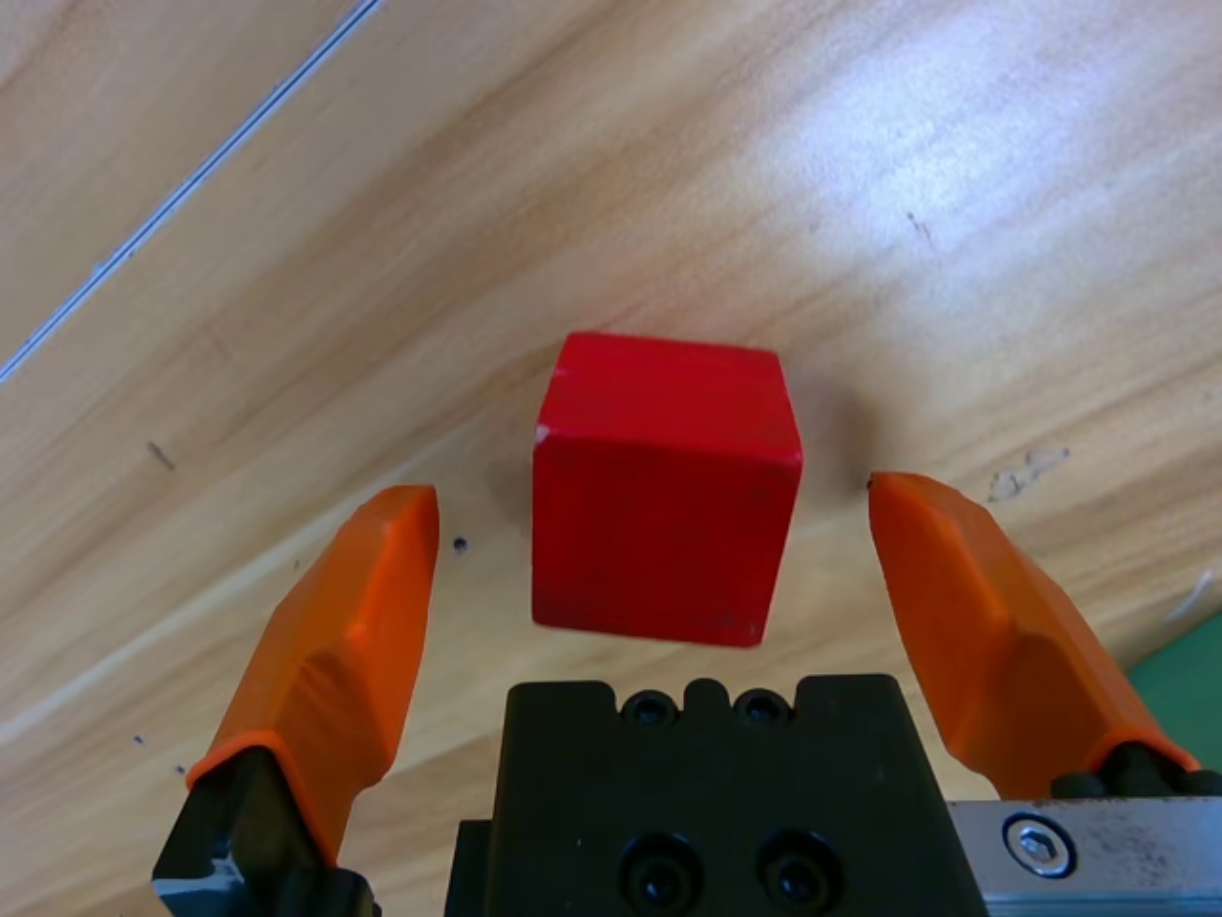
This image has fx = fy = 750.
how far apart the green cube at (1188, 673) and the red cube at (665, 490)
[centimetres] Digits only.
13.7

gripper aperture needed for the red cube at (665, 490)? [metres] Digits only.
0.039

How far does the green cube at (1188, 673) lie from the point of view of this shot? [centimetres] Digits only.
16.4

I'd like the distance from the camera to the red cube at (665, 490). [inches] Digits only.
4.5

